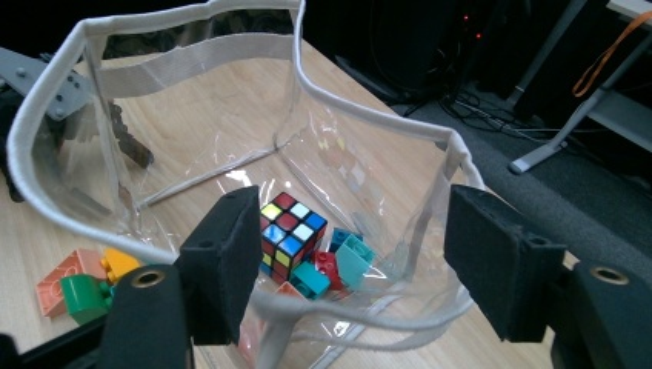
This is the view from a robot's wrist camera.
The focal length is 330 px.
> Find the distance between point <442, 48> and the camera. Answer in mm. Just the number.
1754
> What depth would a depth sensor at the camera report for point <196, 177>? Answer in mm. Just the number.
398
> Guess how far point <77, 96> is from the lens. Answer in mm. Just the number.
298
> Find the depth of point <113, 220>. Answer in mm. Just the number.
333
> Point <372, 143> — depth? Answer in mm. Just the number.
501
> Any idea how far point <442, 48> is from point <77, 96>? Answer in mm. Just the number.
1800
